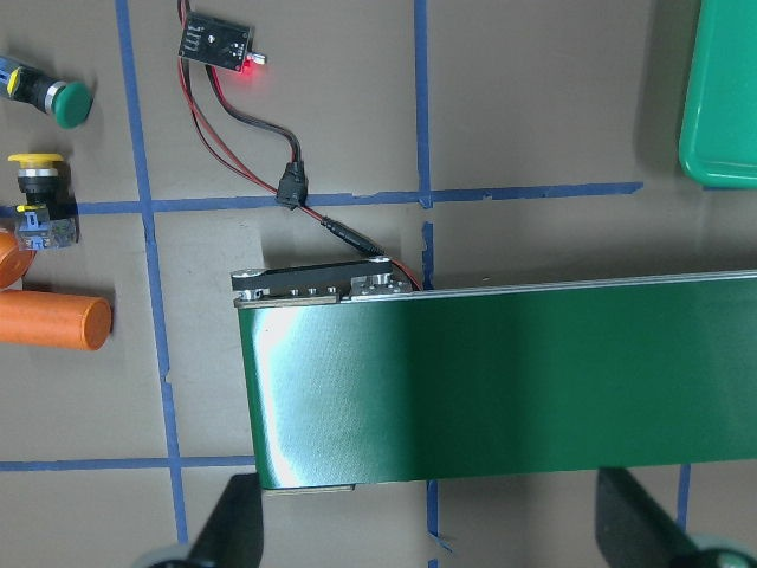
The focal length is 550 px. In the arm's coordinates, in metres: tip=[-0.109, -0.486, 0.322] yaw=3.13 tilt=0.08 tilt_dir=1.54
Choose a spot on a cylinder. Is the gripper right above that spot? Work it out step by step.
Cylinder: pixel (36, 318)
Where the gripper would land: (398, 297)
Error right in the image ≈ -0.304 m
Error up in the image ≈ -0.023 m
Image right, in the arm's axes = (cos(yaw), sin(yaw)) = (cos(3.13), sin(3.13)) = (-1.000, 0.012)
Image up, in the arm's axes = (-sin(yaw), cos(yaw)) = (-0.012, -1.000)
Move = error right × image right + error up × image up = -0.304 × (-1.000, 0.012) + (-0.023) × (-0.012, -1.000) = (0.304, 0.019) m
Goal = tip + move = (-0.109, -0.486) + (0.304, 0.019) = (0.195, -0.467) m
Length of the move = √(0.304² + 0.019²) = 0.305 m
Lined up (within 0.02 m)? 0.305 ≥ 0.02, so no
